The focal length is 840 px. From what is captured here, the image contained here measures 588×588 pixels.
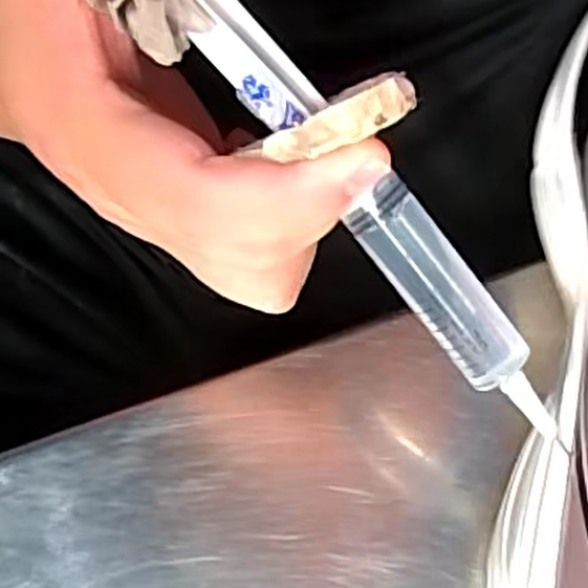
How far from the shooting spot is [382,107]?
6.63 inches

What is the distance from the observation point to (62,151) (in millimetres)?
197

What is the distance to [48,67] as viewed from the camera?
0.196 meters

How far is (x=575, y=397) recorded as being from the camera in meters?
0.216

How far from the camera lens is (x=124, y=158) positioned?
0.185 m

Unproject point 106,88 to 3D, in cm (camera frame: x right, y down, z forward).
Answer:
(-4.2, -4.6, 19.0)

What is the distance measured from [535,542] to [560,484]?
1.6cm

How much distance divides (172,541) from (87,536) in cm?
2.6

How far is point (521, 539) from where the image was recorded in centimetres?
21.3

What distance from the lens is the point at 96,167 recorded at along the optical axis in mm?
189

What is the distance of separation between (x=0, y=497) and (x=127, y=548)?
0.044m

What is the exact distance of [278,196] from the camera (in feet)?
0.570

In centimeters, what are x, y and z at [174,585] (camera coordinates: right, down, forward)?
(-3.5, 8.6, 25.5)

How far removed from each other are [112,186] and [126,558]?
0.126m

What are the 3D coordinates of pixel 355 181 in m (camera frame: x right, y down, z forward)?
(0.013, -0.024, 0.176)

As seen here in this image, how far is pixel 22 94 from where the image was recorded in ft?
0.669
